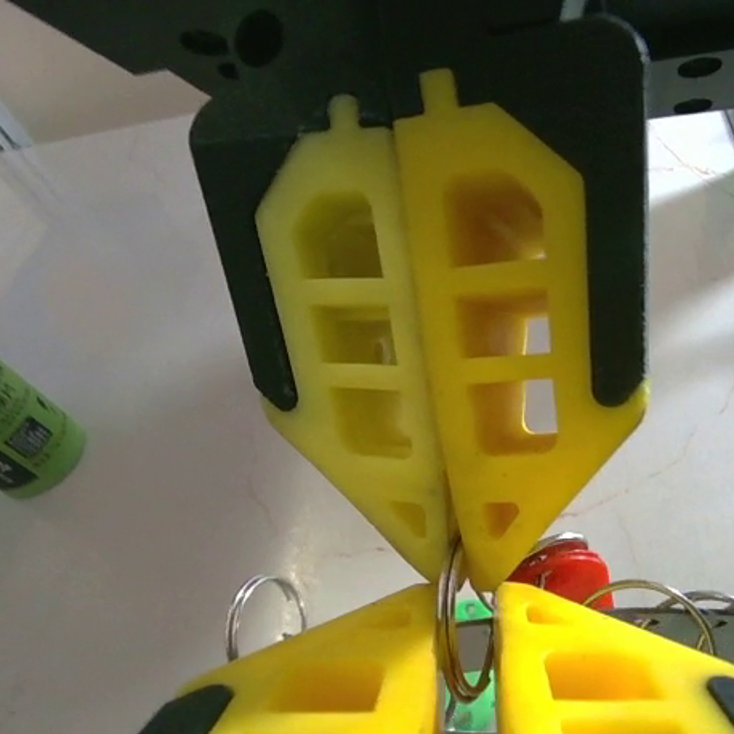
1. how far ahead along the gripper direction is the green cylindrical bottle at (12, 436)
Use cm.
19.1 cm.
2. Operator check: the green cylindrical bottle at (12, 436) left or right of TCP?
Left.
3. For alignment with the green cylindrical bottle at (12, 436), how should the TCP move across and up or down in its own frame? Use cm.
Left by 22.0 cm, down by 8.3 cm.
